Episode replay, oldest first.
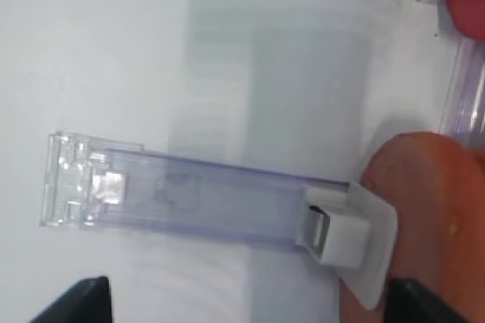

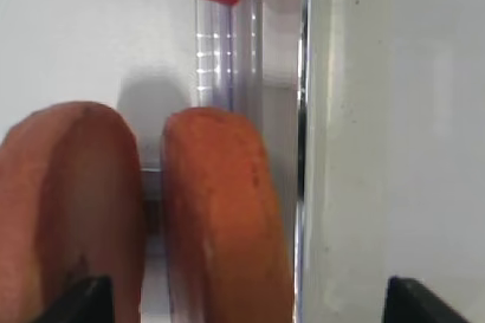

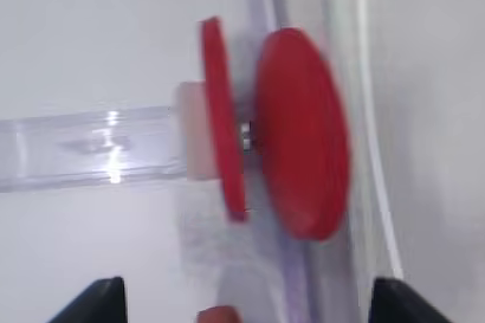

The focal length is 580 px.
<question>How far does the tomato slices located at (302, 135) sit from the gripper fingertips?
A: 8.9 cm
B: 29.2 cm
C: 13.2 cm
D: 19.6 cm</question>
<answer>A</answer>
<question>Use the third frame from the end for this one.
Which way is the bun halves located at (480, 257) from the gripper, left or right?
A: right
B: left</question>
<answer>A</answer>
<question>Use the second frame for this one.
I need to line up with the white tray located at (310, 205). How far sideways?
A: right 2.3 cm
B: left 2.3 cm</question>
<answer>A</answer>
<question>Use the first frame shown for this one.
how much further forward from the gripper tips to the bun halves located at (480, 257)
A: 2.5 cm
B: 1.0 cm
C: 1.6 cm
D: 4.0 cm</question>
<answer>D</answer>
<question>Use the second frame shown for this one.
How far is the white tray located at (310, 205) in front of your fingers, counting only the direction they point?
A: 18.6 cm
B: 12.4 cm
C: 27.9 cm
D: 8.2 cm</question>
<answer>D</answer>
